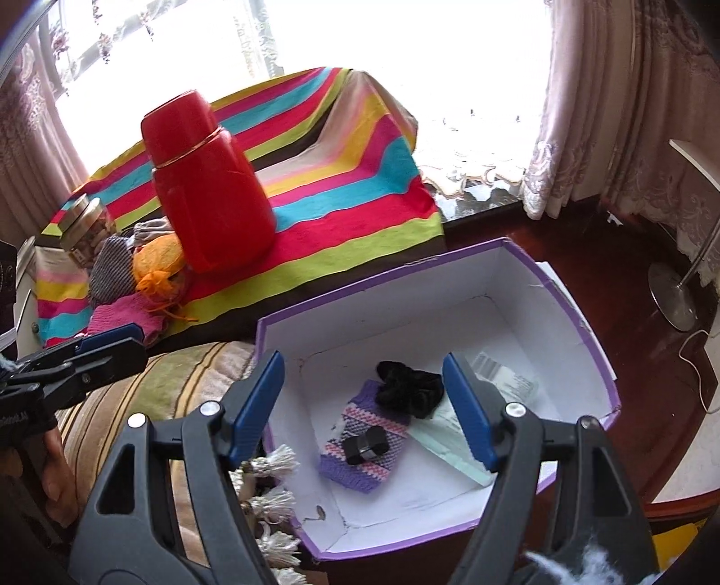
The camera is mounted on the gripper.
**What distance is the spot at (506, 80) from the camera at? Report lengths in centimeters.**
~70.0 centimeters.

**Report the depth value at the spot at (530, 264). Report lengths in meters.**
~0.274 meters.

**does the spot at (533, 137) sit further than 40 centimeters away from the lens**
Yes.

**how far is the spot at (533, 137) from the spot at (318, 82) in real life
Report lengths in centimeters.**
~95.9 centimeters.

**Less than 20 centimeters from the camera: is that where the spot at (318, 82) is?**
No.

